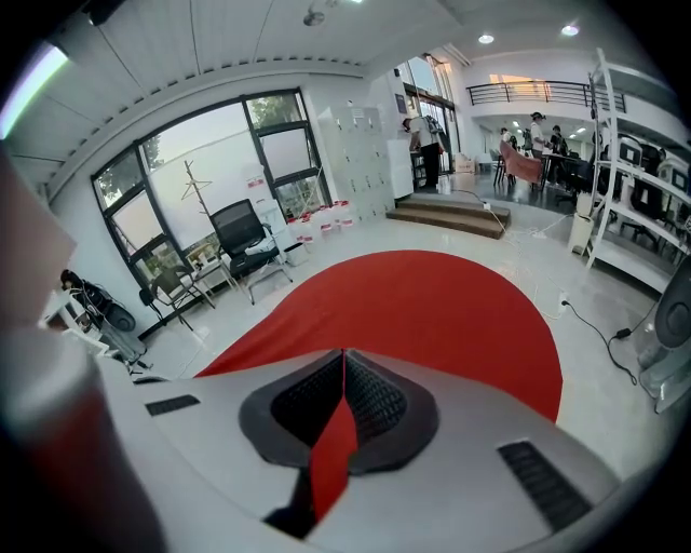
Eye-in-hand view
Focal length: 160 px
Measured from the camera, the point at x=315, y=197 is 2.71 meters away.
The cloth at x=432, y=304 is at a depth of 0.26 meters.
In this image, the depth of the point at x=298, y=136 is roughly 2.11 meters.
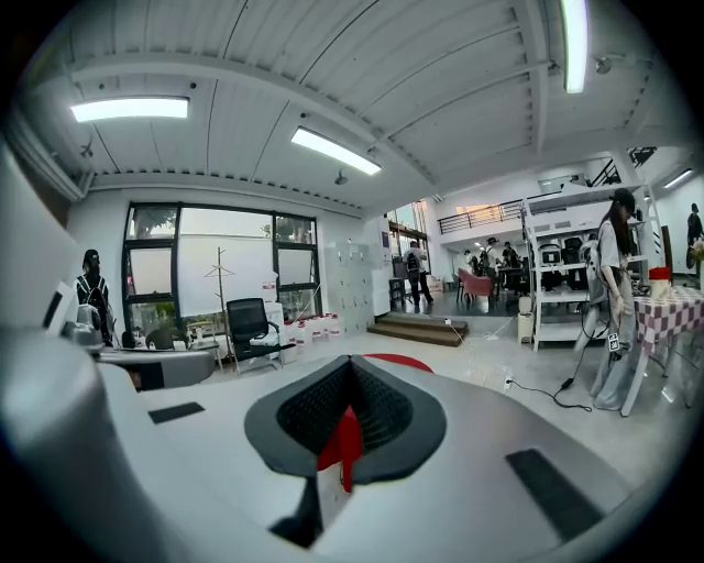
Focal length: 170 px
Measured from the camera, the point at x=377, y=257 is 4.35 meters away.
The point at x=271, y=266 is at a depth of 2.83 meters.
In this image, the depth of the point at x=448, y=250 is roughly 5.25 meters.
